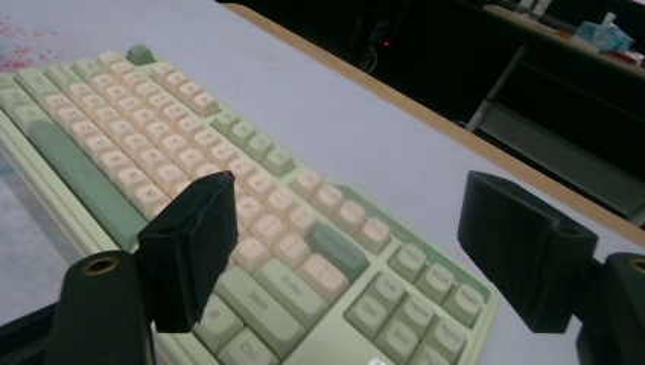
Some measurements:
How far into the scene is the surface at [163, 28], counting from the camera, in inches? ~17.1 inches
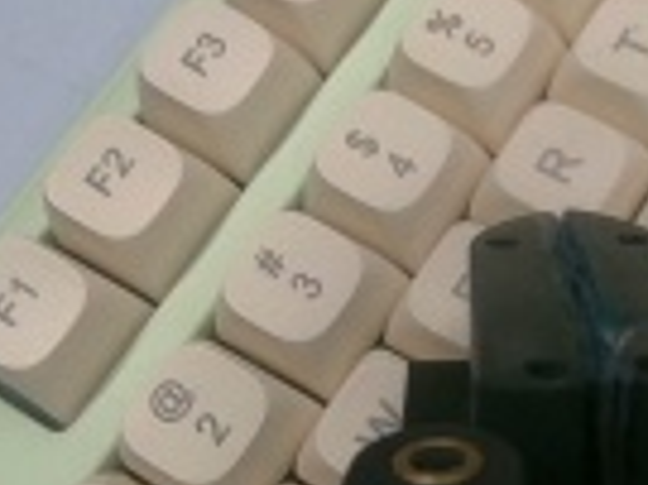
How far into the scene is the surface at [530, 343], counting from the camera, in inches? ~3.4 inches
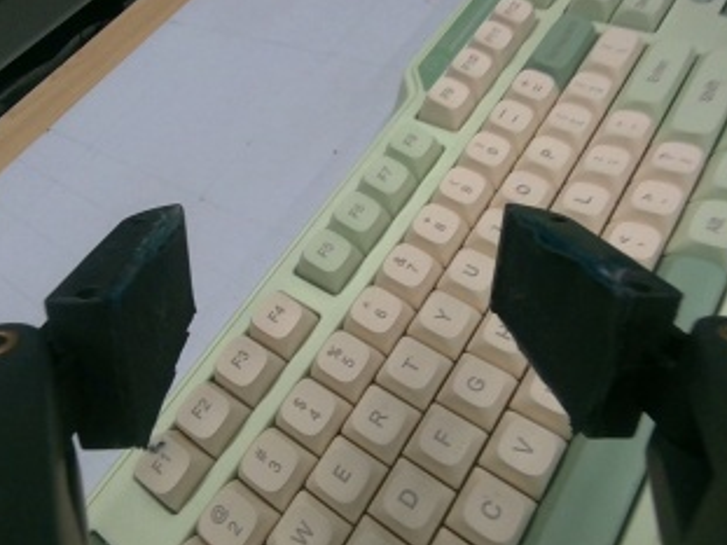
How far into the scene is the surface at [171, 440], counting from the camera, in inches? ~5.8 inches
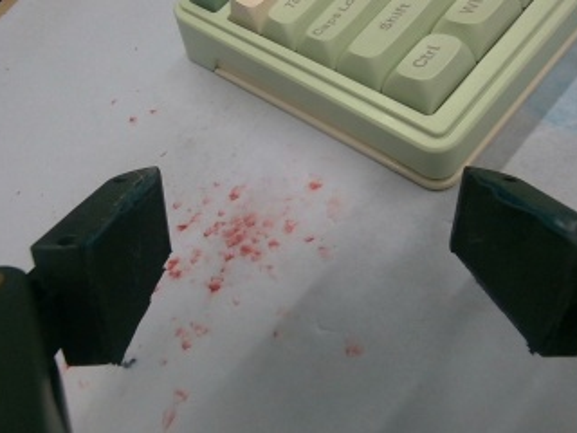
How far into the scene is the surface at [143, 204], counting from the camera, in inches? ~3.6 inches
